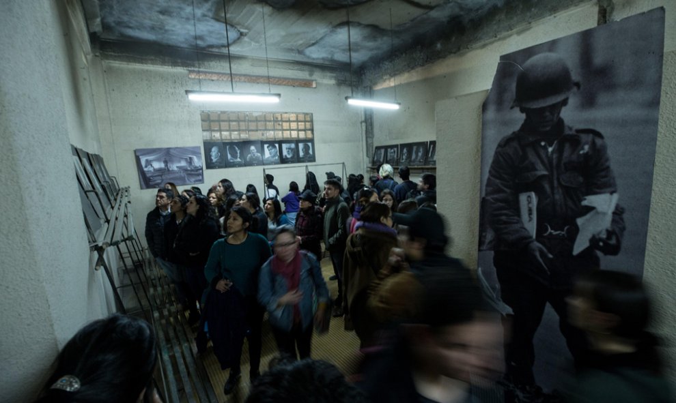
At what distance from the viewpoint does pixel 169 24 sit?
6.16m

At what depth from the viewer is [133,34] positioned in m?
6.53

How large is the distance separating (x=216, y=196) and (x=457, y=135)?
14.6ft

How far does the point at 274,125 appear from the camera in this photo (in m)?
8.79

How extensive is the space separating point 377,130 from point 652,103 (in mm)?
8672

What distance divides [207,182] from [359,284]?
6.74 m

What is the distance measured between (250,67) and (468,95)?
24.8 ft

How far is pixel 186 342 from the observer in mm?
3158

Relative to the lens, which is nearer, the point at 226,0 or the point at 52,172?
the point at 52,172

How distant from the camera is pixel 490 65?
21.6 ft

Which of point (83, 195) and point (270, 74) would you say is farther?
point (270, 74)

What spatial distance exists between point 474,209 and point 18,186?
8.02 feet

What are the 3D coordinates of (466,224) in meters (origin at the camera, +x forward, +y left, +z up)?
(2.34, -1.01, -0.18)

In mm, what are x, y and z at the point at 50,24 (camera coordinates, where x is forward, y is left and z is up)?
(1923, 1845, 1137)

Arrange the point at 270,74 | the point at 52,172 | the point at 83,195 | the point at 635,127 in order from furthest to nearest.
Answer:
the point at 270,74 > the point at 83,195 > the point at 635,127 > the point at 52,172

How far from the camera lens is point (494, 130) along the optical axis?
208 cm

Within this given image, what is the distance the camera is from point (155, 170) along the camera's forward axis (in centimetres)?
732

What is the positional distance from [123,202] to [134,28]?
14.5 ft

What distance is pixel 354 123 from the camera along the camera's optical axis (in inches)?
402

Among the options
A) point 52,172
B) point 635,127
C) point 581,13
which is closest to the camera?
point 52,172

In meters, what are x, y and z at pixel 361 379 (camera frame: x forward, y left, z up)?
(1.21, -0.10, -0.72)

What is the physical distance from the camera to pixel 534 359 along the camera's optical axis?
2.08 m

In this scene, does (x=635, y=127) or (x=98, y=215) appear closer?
(x=635, y=127)
